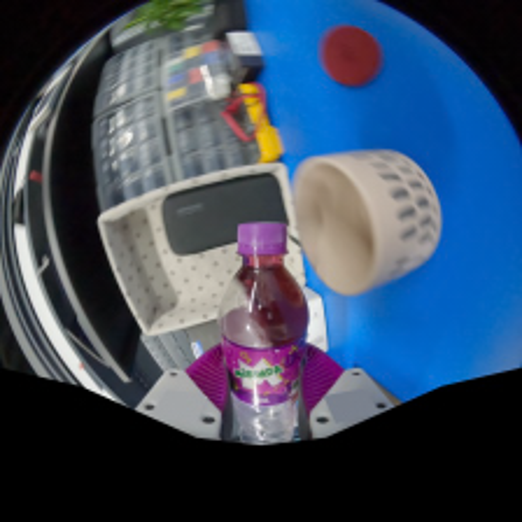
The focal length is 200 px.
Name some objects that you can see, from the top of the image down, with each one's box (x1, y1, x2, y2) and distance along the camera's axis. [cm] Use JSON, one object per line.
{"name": "yellow clamp tool", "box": [238, 84, 284, 163], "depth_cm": 30.1}
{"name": "clear plastic organizer", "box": [93, 93, 177, 210], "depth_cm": 31.2}
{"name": "clear plastic organizer", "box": [165, 100, 261, 179], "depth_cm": 36.4}
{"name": "beige perforated cup", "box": [294, 151, 440, 296], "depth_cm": 17.3}
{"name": "white polka dot bin", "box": [98, 163, 305, 336], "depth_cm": 40.0}

